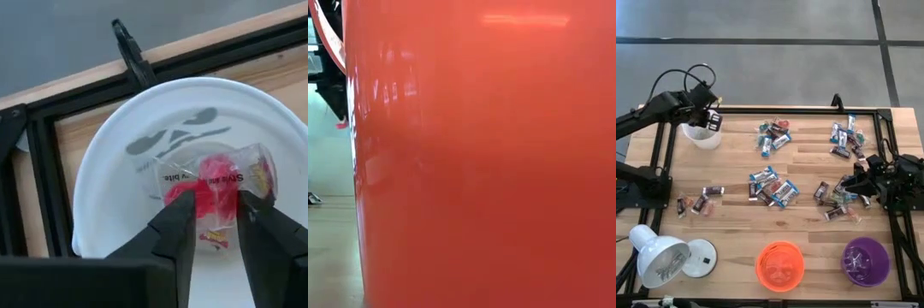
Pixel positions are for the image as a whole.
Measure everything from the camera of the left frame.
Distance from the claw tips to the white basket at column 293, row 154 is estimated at 0.089 meters.
